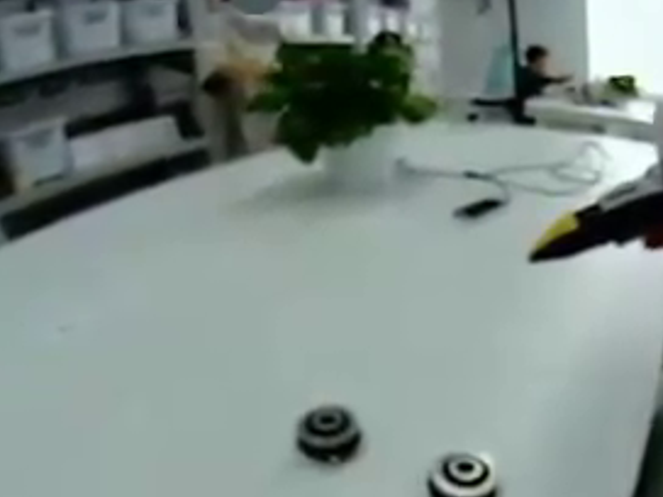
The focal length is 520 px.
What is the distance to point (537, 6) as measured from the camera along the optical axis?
4597 mm

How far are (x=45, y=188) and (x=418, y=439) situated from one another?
2.280 meters

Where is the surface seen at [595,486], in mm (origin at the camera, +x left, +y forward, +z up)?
(-171, 272, -141)

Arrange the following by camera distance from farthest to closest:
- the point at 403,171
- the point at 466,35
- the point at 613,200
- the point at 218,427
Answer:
the point at 466,35 > the point at 403,171 > the point at 218,427 > the point at 613,200

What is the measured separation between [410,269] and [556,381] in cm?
26.1

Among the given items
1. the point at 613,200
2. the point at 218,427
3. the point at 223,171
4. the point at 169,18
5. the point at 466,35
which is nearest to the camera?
the point at 613,200

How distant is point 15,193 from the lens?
208.7 centimetres

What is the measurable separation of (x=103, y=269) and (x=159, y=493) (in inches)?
19.99

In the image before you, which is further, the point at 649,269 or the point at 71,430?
the point at 649,269

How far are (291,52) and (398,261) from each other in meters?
0.539

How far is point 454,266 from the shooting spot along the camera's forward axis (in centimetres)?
61.5

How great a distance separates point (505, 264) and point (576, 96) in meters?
4.099

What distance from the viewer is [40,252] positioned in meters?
0.884

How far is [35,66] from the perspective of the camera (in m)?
1.885

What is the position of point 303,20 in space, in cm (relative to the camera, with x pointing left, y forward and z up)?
(17.7, 336.5, 160.1)

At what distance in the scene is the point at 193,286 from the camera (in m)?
0.629

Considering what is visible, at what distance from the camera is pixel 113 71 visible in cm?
268.5

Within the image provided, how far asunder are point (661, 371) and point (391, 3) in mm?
4533

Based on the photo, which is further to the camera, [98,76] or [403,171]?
[98,76]

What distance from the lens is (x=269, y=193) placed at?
3.503 ft

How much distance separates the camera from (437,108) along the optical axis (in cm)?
93.0

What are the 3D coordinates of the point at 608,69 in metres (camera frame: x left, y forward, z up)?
(-2.654, 4.366, 1.881)

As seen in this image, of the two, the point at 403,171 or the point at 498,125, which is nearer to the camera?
the point at 403,171
